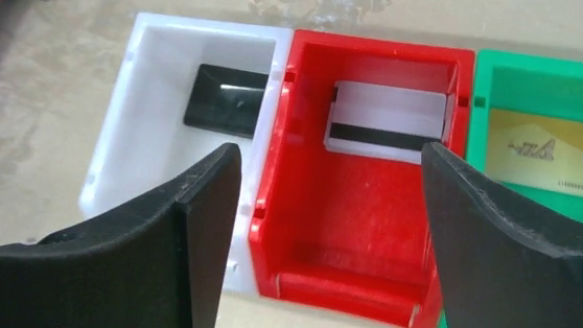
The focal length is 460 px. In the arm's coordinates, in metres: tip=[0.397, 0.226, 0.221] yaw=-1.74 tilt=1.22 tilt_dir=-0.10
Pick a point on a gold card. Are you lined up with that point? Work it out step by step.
Gold card: pixel (546, 150)
Where the gripper would land, going straight down: (378, 211)
Error right in the picture ≈ 0.126 m
Error up in the picture ≈ 0.042 m
Picture right, in the arm's axes = (cos(yaw), sin(yaw)) = (cos(-1.74), sin(-1.74)) = (-0.168, -0.986)
Picture up, in the arm's axes = (-sin(yaw), cos(yaw)) = (0.986, -0.168)
Move = error right × picture right + error up × picture up = 0.126 × (-0.168, -0.986) + 0.042 × (0.986, -0.168) = (0.020, -0.131) m
Target = tip + move = (0.397, 0.226) + (0.020, -0.131) = (0.417, 0.095) m
Distance to move = √(0.020² + (-0.131)²) = 0.133 m
Lined up (within 0.02 m)? 0.133 ≥ 0.02, so no
